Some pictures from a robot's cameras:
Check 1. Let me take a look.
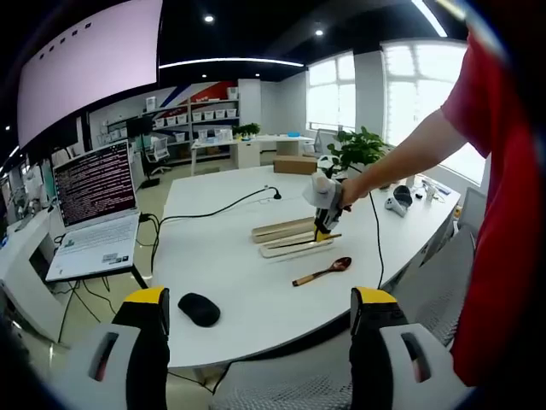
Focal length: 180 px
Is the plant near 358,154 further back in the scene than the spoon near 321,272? yes
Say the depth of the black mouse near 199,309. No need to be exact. 13 inches
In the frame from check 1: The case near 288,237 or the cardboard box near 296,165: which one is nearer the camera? the case
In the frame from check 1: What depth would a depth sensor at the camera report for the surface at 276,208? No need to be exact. 30 inches
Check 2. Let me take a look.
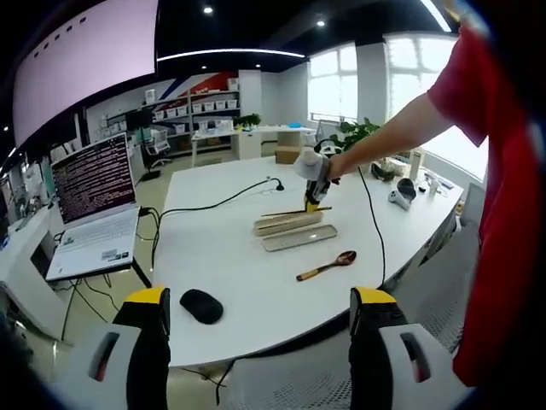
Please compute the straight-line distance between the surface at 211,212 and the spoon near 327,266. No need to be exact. 19 inches
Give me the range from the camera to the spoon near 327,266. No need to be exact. 17 inches
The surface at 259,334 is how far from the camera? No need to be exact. 11 inches
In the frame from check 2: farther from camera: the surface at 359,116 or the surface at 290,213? the surface at 359,116
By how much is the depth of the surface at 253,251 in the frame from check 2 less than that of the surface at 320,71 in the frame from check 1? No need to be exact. 107 inches
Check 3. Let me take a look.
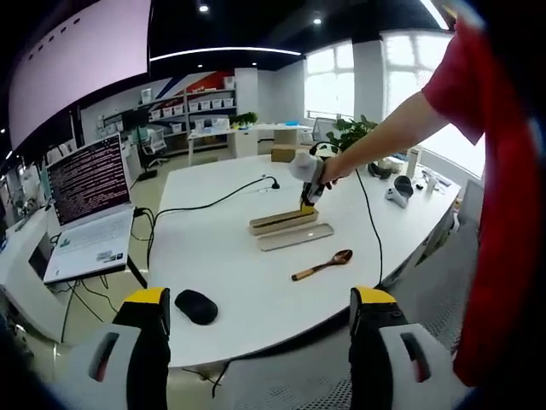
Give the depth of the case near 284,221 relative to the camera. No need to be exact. 23 inches
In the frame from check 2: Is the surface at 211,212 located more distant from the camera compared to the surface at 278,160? no
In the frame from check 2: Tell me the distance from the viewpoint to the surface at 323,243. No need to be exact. 20 inches
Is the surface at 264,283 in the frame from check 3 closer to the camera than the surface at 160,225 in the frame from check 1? yes
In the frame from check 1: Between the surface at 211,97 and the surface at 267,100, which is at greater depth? the surface at 267,100
